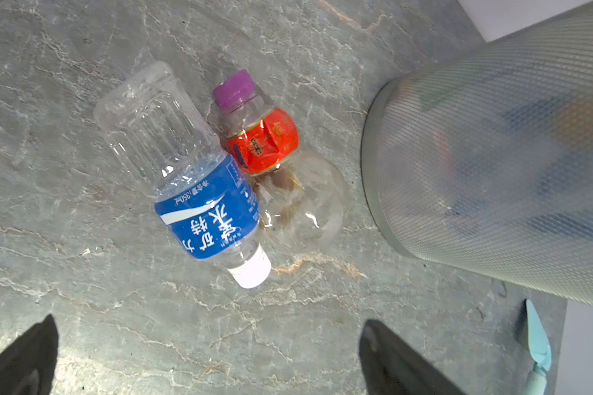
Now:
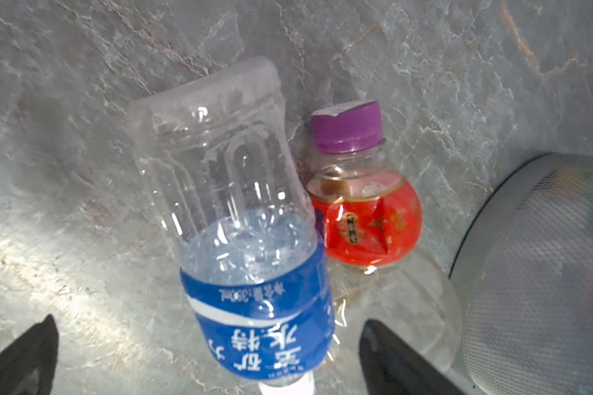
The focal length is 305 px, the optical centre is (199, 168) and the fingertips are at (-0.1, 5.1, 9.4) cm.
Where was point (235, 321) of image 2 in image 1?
[188, 215]
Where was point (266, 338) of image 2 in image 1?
[209, 217]
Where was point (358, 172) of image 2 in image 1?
[249, 114]
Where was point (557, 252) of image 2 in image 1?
[409, 132]
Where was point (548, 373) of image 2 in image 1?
[430, 208]
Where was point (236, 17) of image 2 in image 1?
[149, 49]
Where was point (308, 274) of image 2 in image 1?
[223, 172]
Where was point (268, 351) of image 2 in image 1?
[213, 227]
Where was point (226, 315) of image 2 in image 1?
[182, 212]
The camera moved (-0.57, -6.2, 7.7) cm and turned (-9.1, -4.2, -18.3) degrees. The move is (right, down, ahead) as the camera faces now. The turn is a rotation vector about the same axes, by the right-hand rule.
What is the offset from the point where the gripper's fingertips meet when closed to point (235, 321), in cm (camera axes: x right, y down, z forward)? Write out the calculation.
Match in image 1: (188, 215)
Lens distortion: small
Without the rotation = (188, 215) rotated by (9.1, 4.2, 18.3) degrees = (204, 165)
Shift in y = 165 − 321 = -156 px
Pixels from centre = 165 − 168 = -3 px
Depth = (focal length × move down − pixels from centre × move ahead) ÷ shift = (305 × (-6.2) − (-3) × 7.7) ÷ (-156) = (-1891 − (-23.1)) ÷ (-156) = -1867.9 ÷ (-156) = 12.0 cm
Right of the camera ≈ 1.4 cm
Down from the camera ≈ 5.7 cm
Offset = (right, down, depth) − fingertips = (1.4, 5.7, 12.0) − (-0.1, 5.1, 9.4) = (1.5, 0.6, 2.6) cm
Between the fingers? no
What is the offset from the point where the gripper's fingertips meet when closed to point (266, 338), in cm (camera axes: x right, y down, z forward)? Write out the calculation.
Match in image 1: (209, 217)
Lens distortion: small
Without the rotation = (209, 217) rotated by (9.1, 4.2, 18.3) degrees = (223, 173)
Shift in y = 173 − 338 = -165 px
Pixels from centre = 173 − 168 = 5 px
Depth = (focal length × move down − pixels from centre × move ahead) ÷ shift = (305 × (-6.2) − 5 × 7.7) ÷ (-165) = (-1891 − 38.5) ÷ (-165) = -1929.5 ÷ (-165) = 11.7 cm
Right of the camera ≈ 2.6 cm
Down from the camera ≈ 6.1 cm
Offset = (right, down, depth) − fingertips = (2.6, 6.1, 11.7) − (-0.1, 5.1, 9.4) = (2.7, 1.0, 2.3) cm
Between the fingers? no
